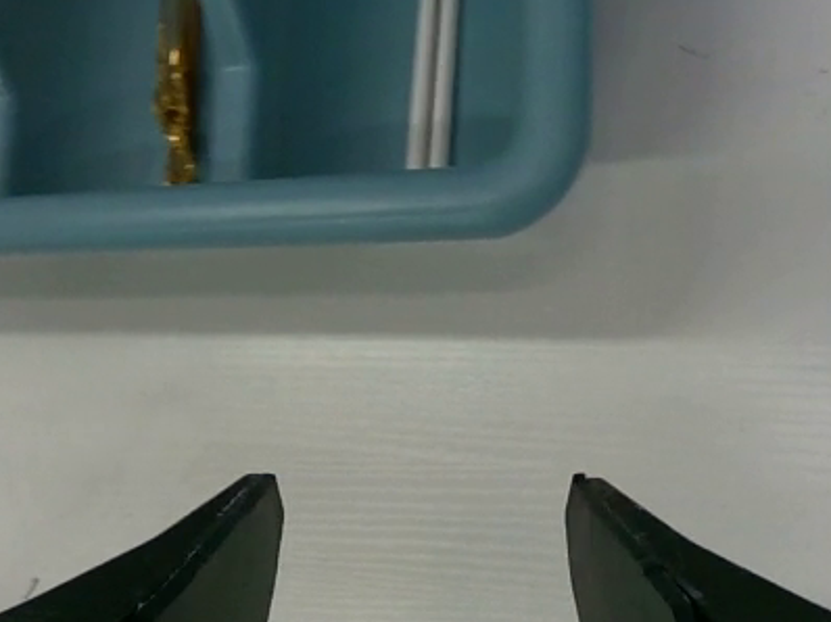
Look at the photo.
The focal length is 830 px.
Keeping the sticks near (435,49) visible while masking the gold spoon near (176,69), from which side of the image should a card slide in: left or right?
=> left
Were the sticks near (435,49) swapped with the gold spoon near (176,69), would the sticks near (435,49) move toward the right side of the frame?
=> no
